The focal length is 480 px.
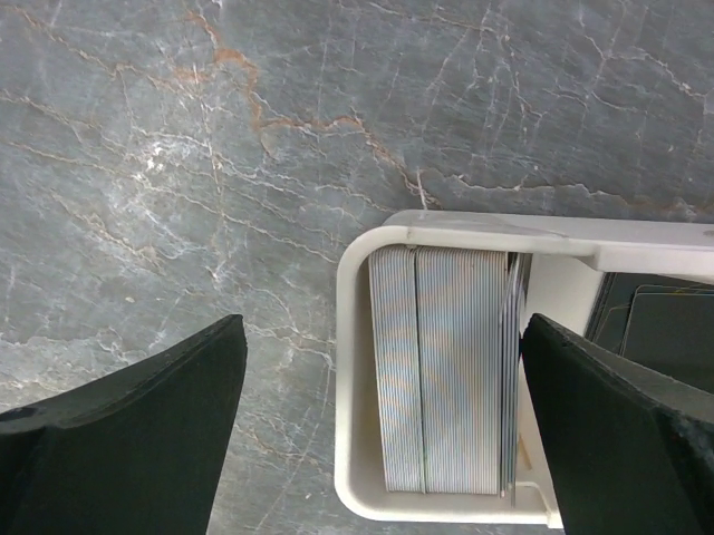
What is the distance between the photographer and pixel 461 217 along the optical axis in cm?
18.0

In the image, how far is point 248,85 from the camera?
0.178m

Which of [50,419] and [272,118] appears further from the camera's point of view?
[272,118]

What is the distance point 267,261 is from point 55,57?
0.342 feet

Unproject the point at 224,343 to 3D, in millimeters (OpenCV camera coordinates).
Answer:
(-35, 20, 130)

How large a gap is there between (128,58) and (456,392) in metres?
0.163

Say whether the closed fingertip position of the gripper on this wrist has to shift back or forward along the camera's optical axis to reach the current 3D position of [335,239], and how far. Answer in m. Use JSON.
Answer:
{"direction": "forward", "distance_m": 0.044}

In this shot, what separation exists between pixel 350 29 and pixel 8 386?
211 mm

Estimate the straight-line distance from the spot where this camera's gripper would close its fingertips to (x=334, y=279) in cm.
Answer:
5.3

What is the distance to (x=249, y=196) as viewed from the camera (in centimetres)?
19.0

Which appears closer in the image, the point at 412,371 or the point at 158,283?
the point at 412,371

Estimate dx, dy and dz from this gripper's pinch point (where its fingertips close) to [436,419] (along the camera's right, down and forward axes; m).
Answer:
(0.017, 0.031, 0.001)

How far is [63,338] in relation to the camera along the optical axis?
0.213 m

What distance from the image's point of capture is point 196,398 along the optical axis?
0.366ft

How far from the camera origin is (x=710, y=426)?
63mm

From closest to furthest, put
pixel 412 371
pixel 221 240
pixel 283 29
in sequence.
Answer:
pixel 412 371
pixel 283 29
pixel 221 240

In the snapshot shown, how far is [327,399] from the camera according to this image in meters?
0.215

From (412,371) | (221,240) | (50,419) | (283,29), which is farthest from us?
(221,240)

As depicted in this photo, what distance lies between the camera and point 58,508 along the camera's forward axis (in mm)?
68

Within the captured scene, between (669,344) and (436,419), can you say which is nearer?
(436,419)

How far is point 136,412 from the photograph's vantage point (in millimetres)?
86

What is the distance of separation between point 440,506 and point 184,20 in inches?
7.43

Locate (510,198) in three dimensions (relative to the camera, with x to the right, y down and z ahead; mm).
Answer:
(60, -27, 184)

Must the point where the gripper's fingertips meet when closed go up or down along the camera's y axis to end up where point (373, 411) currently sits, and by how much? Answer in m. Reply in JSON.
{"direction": "down", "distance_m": 0.030}

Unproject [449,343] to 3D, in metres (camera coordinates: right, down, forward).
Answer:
(0.028, 0.023, 0.143)

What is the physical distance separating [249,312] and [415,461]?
0.301ft

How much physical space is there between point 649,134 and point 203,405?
0.178 m
